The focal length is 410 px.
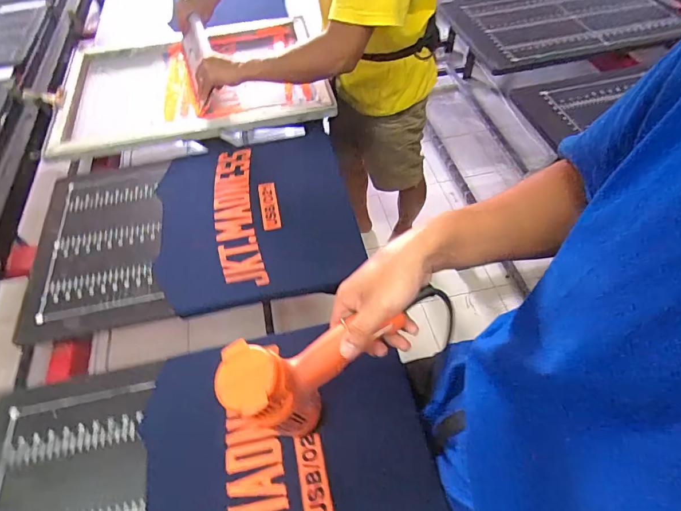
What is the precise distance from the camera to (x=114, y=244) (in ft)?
2.52

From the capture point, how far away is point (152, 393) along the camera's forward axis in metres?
0.59

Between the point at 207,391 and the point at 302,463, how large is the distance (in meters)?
0.17

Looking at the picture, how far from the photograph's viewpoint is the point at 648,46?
1115mm

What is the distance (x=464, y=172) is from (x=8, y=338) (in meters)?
1.99

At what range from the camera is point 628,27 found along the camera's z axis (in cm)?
119.3

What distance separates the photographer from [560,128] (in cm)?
95.0

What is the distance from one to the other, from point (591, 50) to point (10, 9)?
202.6 centimetres

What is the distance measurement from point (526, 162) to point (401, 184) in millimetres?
1090

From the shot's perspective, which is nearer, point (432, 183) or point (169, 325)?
point (169, 325)

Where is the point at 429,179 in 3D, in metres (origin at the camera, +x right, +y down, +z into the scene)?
(0.468, -0.401, 2.177)

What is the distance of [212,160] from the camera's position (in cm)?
92.7

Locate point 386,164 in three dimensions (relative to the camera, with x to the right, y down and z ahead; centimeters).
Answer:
(14.4, -29.1, 130.8)

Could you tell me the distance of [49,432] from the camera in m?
0.56

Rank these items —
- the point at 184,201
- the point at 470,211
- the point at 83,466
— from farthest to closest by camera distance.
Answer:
the point at 184,201
the point at 83,466
the point at 470,211

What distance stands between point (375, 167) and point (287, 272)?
2.287ft

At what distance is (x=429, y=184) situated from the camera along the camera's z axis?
7.242ft

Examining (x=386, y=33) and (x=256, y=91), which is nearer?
(x=386, y=33)

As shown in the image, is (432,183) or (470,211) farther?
(432,183)

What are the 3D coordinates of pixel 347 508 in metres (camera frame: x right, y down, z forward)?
(0.009, 0.315, 0.509)

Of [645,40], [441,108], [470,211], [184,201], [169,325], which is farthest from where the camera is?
[441,108]

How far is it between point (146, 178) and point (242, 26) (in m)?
0.66

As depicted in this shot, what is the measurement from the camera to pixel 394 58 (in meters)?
1.03
